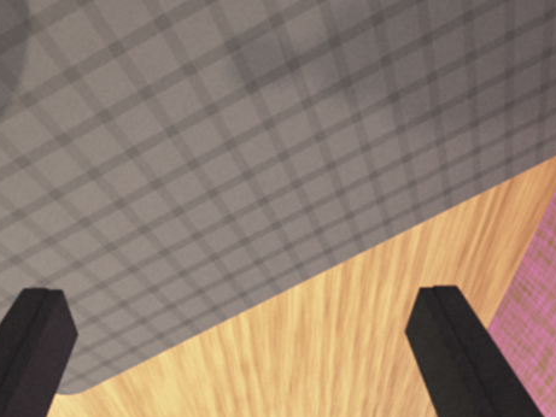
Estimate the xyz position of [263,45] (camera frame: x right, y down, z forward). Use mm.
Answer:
(-7, -73, 193)

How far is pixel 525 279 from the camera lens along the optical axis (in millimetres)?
506

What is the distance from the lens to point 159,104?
19.4 centimetres

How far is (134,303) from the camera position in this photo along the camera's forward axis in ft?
0.868

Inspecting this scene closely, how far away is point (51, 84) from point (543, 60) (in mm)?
252

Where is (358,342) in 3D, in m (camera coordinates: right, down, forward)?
(0.070, 0.118, 0.376)

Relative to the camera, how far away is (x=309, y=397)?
412 mm

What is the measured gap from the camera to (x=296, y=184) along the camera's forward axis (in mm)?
246

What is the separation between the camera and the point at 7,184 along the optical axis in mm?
194

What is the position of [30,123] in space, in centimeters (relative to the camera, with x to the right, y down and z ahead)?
(-10.8, -3.7, 18.1)

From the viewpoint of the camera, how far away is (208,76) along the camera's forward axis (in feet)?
0.633

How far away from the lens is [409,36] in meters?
0.212

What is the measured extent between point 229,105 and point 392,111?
0.090 m

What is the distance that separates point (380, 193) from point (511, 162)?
9.3cm

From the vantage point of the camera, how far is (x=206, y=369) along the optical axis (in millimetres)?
333
